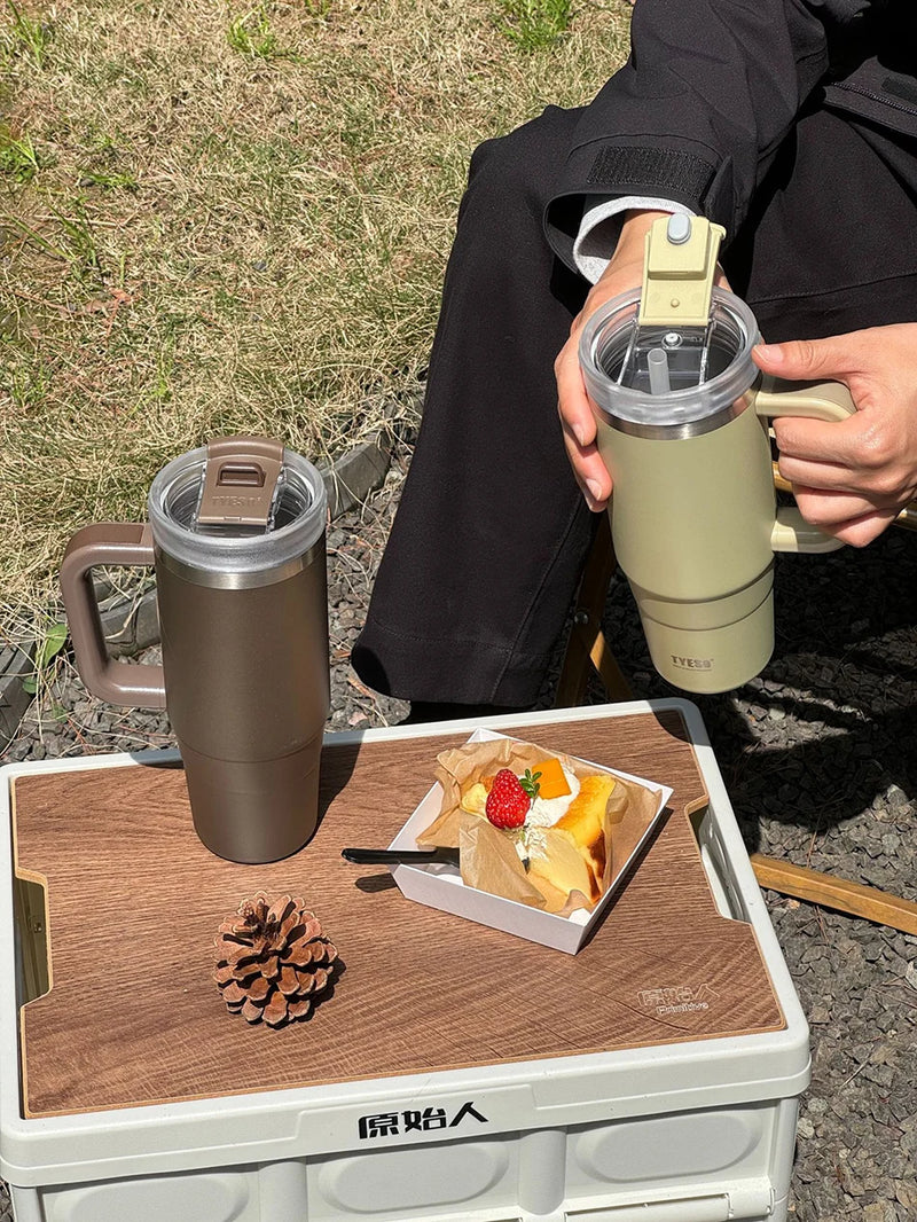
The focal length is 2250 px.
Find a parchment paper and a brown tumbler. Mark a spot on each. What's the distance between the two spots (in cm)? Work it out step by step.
Parchment paper: at (500, 848), depth ≈ 116.3 cm
Brown tumbler: at (226, 635), depth ≈ 110.1 cm
Offset across the image ≈ 17.5 cm
Depth offset = 116.3 − 110.1 = 6.2 cm
Total distance = √(offset across the image² + depth offset²) = √(17.5² + 6.2²) = 18.6 cm
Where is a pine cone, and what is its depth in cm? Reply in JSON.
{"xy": [272, 961], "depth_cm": 111.5}
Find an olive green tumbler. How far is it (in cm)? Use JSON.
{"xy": [697, 483], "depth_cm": 108.5}
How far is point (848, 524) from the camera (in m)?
1.15
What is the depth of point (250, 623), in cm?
109.7
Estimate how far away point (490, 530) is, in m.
1.40
